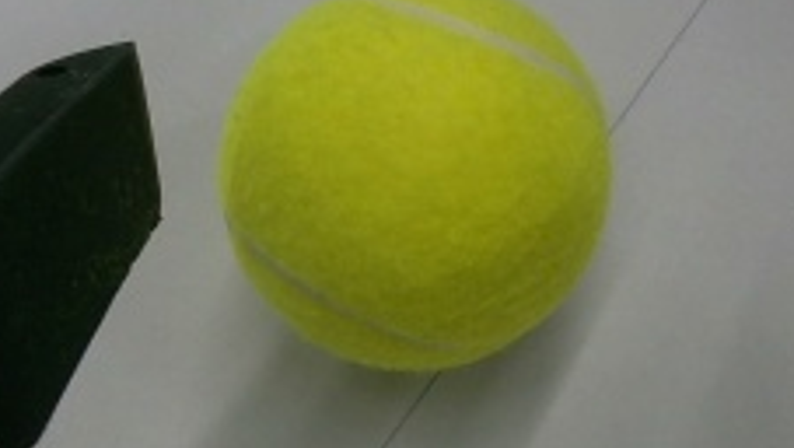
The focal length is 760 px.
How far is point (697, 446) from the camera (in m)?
0.15
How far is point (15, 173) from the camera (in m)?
0.07
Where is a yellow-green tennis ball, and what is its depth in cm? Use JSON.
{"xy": [417, 169], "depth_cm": 10.1}
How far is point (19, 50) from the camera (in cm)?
17.4
